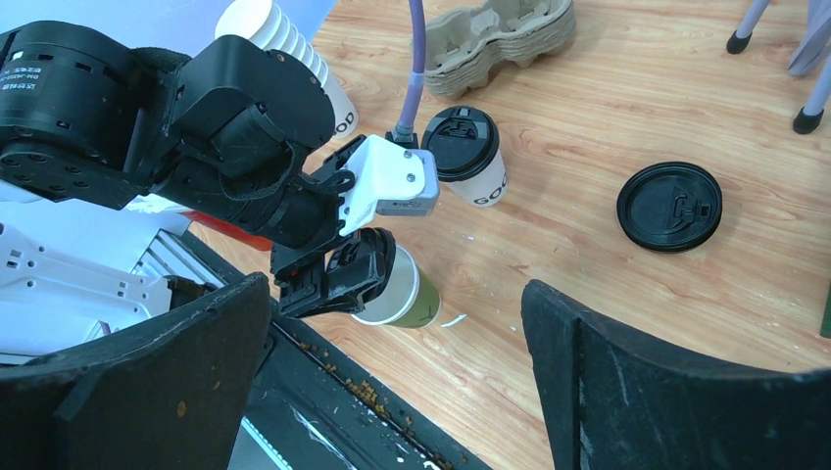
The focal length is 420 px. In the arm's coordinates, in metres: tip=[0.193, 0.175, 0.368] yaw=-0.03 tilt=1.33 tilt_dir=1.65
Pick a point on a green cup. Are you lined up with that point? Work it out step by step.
Green cup: at (405, 307)
Spot straight below the gripper: (543, 376)
Gap right in the image ≈ -0.111 m
Gap up in the image ≈ 0.060 m
Image right, in the arm's axes = (cos(yaw), sin(yaw)) = (cos(-0.03), sin(-0.03)) = (1.000, -0.030)
Image up, in the arm's axes = (-sin(yaw), cos(yaw)) = (0.030, 1.000)
Move = gap right × image right + gap up × image up = -0.111 × (1.000, -0.030) + 0.060 × (0.030, 1.000) = (-0.109, 0.063) m
New position = tip + move = (0.193, 0.175) + (-0.109, 0.063) = (0.084, 0.238) m
Length of the move = √((-0.109)² + 0.063²) = 0.126 m
Lined up (within 0.02 m)? 0.126 ≥ 0.02, so no
